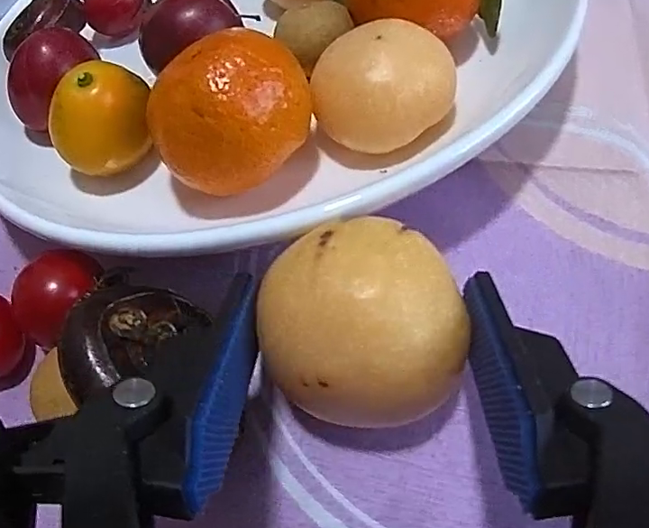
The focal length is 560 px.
Can you measure the pale yellow fruit at column 363, row 320 to the dark fruit at column 124, row 336?
2.1 inches
whats closer to the camera the dark fruit at column 124, row 336 or the point at column 512, row 171
the dark fruit at column 124, row 336
How far is the pale yellow fruit at column 363, row 320 from where the picture was taken?
4.0 inches
How far off is the point at column 457, row 302 from the point at column 134, row 394?
2.5 inches
depth from camera for the point at column 200, row 374
3.5 inches
